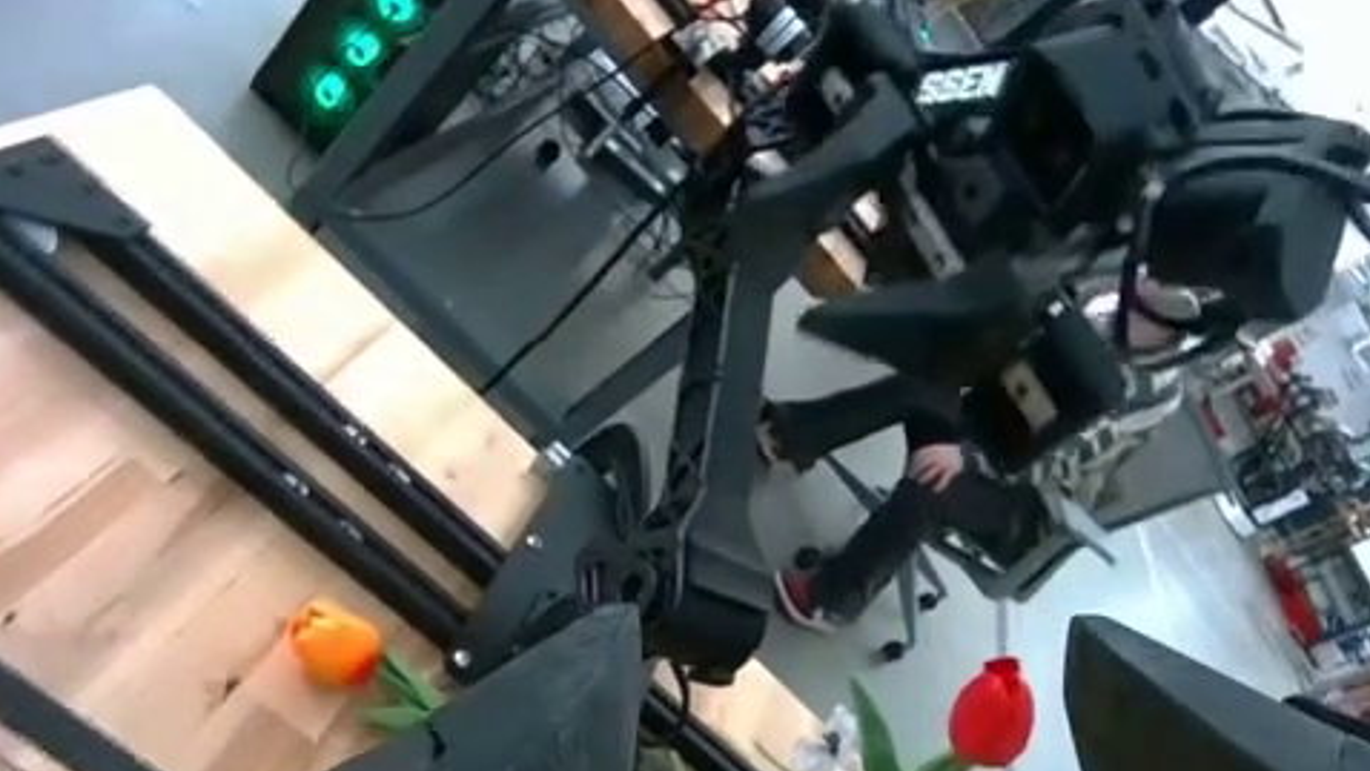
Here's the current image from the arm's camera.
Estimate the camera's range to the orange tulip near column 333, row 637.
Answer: Approx. 0.449 m.
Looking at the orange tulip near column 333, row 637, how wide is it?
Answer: Approx. 0.046 m.
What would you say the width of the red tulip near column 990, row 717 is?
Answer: Approx. 0.030 m.
